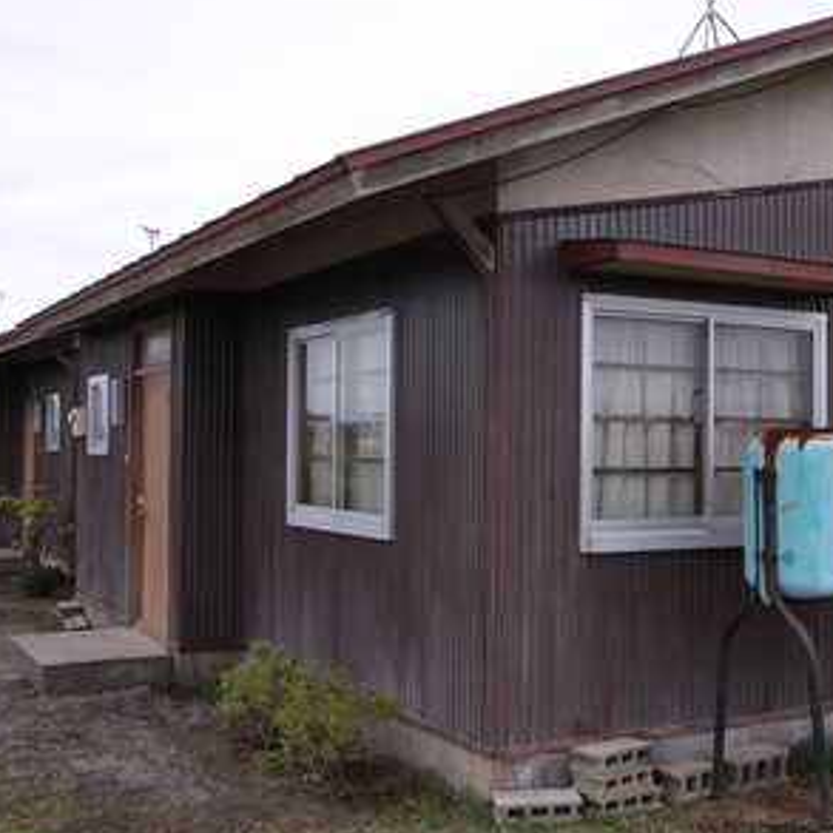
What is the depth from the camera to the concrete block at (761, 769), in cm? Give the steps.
Edge pixels: (724, 766), (788, 766)
True size across the line of sight ≈ 30.9 cm
Size in pixels = 788 - 724 = 64 px
Focal length ≈ 1240 px
Distance from the camera = focal length × true size / size in pixels = 1240 × 30.9 / 64 = 598.7 cm
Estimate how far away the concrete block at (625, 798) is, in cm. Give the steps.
Edge pixels: (584, 802), (661, 794)
True size across the line of sight ≈ 35.2 cm
Size in pixels = √((661 - 584)² + (802 - 794)²) = 77 px
Distance from the camera = focal length × true size / size in pixels = 1240 × 35.2 / 77 = 566.9 cm
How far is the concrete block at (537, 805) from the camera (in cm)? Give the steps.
Edge pixels: (491, 806), (582, 805)
True size across the line of sight ≈ 39.8 cm
Size in pixels = √((582 - 491)² + (806 - 805)²) = 91 px
Distance from the camera = focal length × true size / size in pixels = 1240 × 39.8 / 91 = 542.3 cm
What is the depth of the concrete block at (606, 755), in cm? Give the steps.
Edge pixels: (570, 758), (652, 747)
True size across the line of sight ≈ 37.8 cm
Size in pixels = √((652 - 570)² + (758 - 747)²) = 83 px
Distance from the camera = focal length × true size / size in pixels = 1240 × 37.8 / 83 = 564.7 cm
